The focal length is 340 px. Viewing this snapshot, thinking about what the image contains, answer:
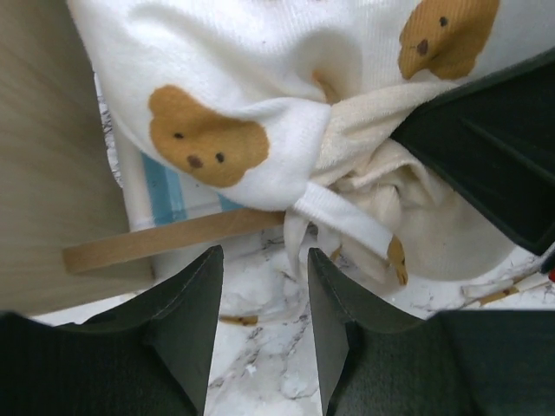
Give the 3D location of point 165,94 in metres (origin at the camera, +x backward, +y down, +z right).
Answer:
(-0.100, -0.035, -0.034)

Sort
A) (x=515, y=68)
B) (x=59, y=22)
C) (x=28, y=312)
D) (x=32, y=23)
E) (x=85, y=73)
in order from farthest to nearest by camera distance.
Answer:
(x=85, y=73), (x=59, y=22), (x=32, y=23), (x=28, y=312), (x=515, y=68)

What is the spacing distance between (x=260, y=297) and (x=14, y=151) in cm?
19.1

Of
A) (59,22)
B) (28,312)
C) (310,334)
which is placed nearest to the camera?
(28,312)

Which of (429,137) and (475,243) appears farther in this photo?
(475,243)

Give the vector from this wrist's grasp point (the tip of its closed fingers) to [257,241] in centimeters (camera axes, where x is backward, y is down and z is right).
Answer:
(-13.2, 0.5, -1.2)

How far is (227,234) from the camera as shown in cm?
15.9

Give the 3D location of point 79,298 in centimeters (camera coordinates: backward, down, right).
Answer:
(-16.1, 4.1, -9.6)

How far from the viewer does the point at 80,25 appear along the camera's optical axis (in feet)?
0.327

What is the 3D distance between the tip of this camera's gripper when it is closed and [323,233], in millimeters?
28

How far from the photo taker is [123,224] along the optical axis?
234 mm

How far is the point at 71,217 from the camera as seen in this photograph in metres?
0.168

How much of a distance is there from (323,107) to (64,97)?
0.155m

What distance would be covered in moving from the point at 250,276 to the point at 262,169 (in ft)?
0.574

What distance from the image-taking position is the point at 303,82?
11.3 centimetres

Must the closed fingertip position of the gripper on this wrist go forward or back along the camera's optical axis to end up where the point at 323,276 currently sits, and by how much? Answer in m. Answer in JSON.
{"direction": "back", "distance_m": 0.041}

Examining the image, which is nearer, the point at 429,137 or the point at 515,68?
the point at 515,68

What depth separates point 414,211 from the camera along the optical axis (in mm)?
167

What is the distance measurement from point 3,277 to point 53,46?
0.461ft

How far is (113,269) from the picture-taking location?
0.651 feet

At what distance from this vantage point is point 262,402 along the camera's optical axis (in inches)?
10.42

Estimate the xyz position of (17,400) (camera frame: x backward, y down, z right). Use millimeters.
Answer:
(-37, 21, -29)

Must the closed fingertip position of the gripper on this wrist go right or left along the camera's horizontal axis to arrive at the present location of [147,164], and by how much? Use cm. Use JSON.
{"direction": "left", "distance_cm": 6.5}

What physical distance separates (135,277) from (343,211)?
171 mm

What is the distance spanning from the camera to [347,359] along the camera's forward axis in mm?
63

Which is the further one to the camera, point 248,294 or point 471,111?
point 248,294

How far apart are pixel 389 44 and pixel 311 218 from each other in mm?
70
